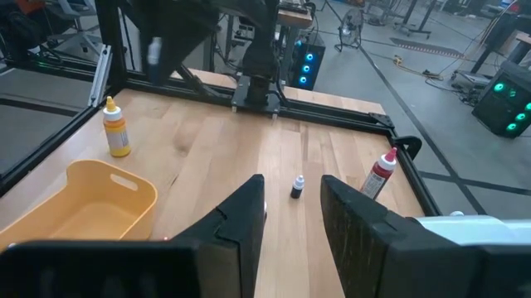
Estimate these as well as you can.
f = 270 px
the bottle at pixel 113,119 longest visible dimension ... 113 millimeters
